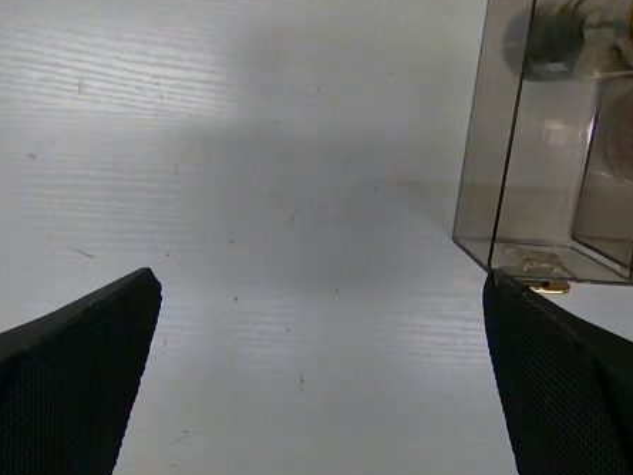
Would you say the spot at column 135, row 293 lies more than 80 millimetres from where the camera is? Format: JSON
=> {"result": true}
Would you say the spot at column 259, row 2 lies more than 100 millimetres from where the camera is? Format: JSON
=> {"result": true}
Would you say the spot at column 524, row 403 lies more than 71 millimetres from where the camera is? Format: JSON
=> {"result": true}
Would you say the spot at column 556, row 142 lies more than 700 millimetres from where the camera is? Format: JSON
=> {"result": false}
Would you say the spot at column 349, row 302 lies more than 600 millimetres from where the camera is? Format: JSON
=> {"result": false}
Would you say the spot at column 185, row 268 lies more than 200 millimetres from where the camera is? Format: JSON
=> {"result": true}
